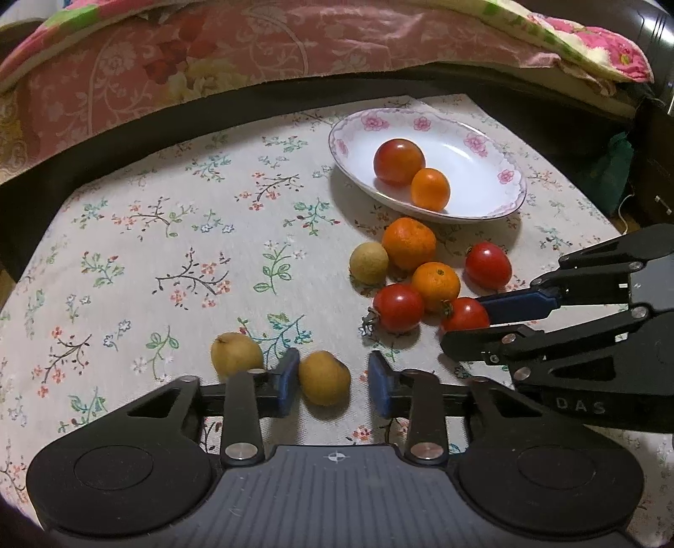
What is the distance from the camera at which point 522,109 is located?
453 mm

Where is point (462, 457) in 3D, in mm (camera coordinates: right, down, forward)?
(27, 37, 55)

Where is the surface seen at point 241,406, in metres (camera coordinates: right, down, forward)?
(-0.025, 0.034, 0.078)

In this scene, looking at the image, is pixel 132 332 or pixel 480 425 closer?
pixel 480 425

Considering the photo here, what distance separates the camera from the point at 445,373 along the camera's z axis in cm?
16.5

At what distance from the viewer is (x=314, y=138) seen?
0.305m

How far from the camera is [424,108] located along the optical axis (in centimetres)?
34.8

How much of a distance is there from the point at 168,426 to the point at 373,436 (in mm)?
110

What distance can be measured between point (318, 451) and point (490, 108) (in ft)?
1.849

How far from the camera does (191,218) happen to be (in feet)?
0.747

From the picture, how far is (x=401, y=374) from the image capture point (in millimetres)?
107

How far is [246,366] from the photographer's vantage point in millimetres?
143

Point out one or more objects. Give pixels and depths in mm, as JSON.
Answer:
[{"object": "longan", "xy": [323, 383], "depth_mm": 138}, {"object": "small orange", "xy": [430, 189], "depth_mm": 215}, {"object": "white flowered plate", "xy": [509, 198], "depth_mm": 227}, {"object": "pink quilt", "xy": [210, 63], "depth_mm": 244}, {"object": "tomato", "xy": [399, 162], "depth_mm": 225}, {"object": "floral tablecloth", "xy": [168, 253], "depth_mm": 207}]

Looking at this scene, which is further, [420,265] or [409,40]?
[409,40]

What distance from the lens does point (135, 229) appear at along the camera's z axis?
0.217 m

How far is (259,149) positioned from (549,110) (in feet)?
2.007

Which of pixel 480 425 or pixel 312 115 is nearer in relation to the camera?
pixel 480 425

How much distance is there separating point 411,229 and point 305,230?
7.8cm
